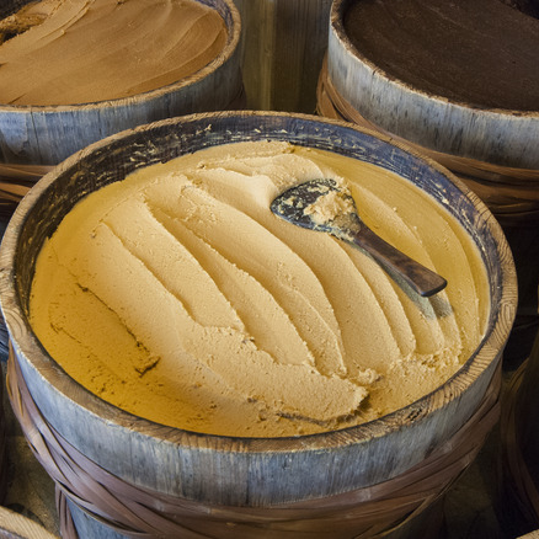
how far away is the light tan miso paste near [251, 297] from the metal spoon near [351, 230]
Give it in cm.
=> They're about 14.0 cm apart.
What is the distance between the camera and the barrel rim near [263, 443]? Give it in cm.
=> The depth is 89.0 cm.
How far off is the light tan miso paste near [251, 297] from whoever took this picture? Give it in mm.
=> Close to 1064 mm.
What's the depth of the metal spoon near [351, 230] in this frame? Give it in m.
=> Looks like 1.129 m.
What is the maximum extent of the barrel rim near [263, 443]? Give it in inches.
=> 17.5 in end to end.
